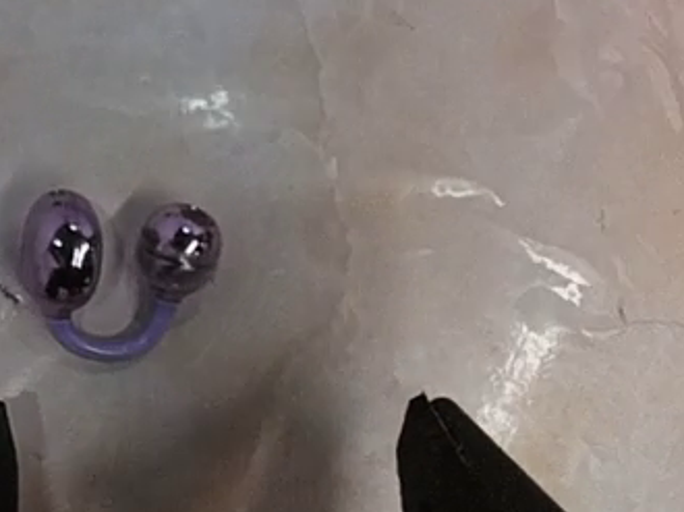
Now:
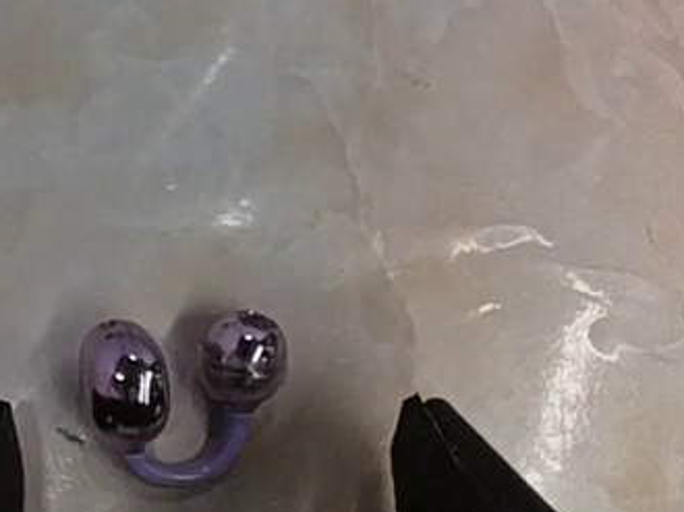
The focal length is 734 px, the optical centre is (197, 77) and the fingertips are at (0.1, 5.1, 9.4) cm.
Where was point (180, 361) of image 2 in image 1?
[120, 241]
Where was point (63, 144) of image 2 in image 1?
[52, 20]
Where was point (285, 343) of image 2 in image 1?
[220, 242]
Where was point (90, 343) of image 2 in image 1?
[38, 207]
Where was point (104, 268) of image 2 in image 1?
[67, 141]
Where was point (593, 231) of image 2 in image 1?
[547, 203]
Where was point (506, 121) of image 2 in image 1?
[483, 79]
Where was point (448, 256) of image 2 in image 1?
[397, 194]
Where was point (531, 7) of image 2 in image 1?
out of view
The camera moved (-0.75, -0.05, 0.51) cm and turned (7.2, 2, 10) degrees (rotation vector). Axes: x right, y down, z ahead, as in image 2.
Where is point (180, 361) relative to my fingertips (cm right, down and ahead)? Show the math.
In image 1: (120, 241)
Lens distortion: noticeable, but triangulation still works here
Without the rotation = (120, 241) rotated by (-7.2, -2, -10) degrees = (130, 355)
Shift in x = 130 - 180 = -50 px
Pixels from centre = 130 - 197 = -67 px
Depth = (focal length * move right - pixels from centre * move ahead) / shift = (734 * (-0.75) - (-67) * 0.51) / (-50) = (-550.5 - (-34.17)) / (-50) = -516.33 / (-50) = 10.3 cm
Right of the camera ~ -0.2 cm
Down from the camera ~ 4.2 cm
Offset = (right, down, depth) - fingertips = (-0.2, 4.2, 10.3) - (0.1, 5.1, 9.4) = (-0.3, -0.9, 0.9) cm
Is that point where the fingertips would close? maybe
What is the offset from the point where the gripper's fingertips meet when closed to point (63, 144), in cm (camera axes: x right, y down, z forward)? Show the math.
In image 1: (52, 20)
Lens distortion: small
Without the rotation = (52, 20) rotated by (-7.2, -2, -10) degrees = (26, 140)
Shift in x = 26 - 63 = -37 px
Pixels from centre = 26 - 197 = -171 px
Depth = (focal length * move right - pixels from centre * move ahead) / shift = (734 * (-0.75) - (-171) * 0.51) / (-37) = (-550.5 - (-87.21)) / (-37) = -463.29 / (-37) = 12.5 cm
Right of the camera = (x - centre x) * depth / focal length = (63 - 197) * 12.5 / 734 = -2.3 cm
Down from the camera = (y - centre y) * depth / focal length = (144 - 77) * 12.5 / 734 = 1.1 cm
Offset = (right, down, depth) - fingertips = (-2.3, 1.1, 12.5) - (0.1, 5.1, 9.4) = (-2.4, -4.0, 3.1) cm
Is that point where the fingertips would close? no
